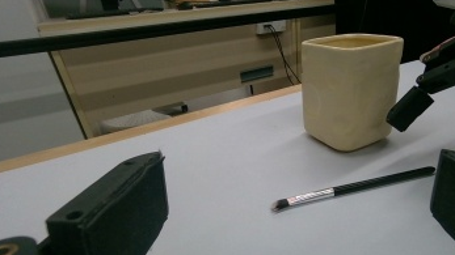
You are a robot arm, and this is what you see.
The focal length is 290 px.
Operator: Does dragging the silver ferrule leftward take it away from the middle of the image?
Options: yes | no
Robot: no
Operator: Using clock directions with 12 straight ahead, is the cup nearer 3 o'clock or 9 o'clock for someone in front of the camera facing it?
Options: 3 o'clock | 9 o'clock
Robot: 9 o'clock
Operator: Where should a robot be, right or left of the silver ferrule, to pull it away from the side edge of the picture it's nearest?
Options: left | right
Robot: left
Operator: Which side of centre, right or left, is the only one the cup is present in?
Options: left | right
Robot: right
